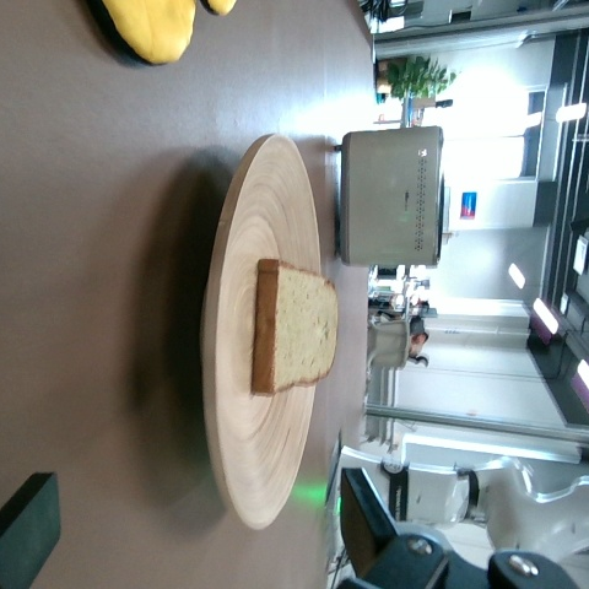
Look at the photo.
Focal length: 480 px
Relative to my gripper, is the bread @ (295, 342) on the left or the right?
right
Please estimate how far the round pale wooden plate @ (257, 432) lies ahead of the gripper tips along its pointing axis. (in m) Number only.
0.233
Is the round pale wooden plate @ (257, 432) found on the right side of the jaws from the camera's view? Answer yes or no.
yes
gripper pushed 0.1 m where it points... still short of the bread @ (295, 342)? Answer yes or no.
yes
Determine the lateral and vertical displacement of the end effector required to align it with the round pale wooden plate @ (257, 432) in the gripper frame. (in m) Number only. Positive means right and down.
0.031, 0.071
